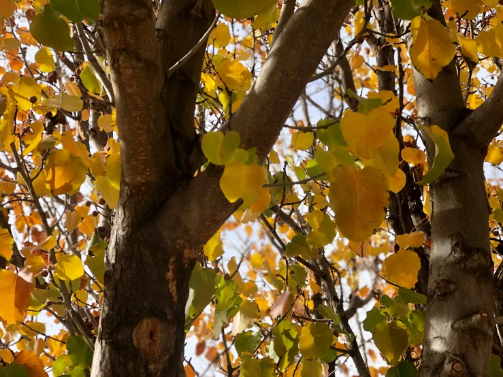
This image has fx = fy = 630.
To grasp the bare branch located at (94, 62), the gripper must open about 1 cm.
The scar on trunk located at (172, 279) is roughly 1 cm across.
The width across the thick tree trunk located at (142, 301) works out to 10 cm.
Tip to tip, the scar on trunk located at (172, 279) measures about 6 cm.
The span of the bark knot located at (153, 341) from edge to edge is 5 cm.
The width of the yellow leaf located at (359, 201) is 6 cm.
